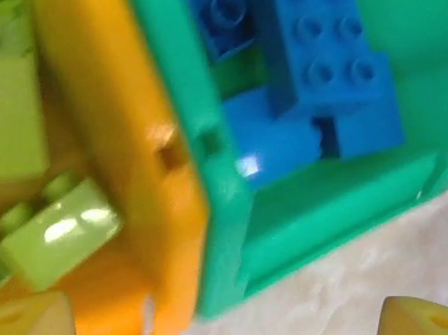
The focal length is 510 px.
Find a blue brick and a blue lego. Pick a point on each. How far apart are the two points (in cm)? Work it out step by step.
Blue brick: pixel (322, 64), depth ≈ 16.4 cm
Blue lego: pixel (275, 148), depth ≈ 17.9 cm
Difference across the image ≈ 3.1 cm
Depth difference = 17.9 − 16.4 = 1.5 cm
Straight-line distance = √(difference across the image² + depth difference²) = √(3.1² + 1.5²) = 3.4 cm
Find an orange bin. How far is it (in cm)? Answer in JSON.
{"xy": [111, 122], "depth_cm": 13.3}
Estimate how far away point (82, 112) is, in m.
0.16
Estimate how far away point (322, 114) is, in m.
0.18
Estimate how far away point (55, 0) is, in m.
0.14
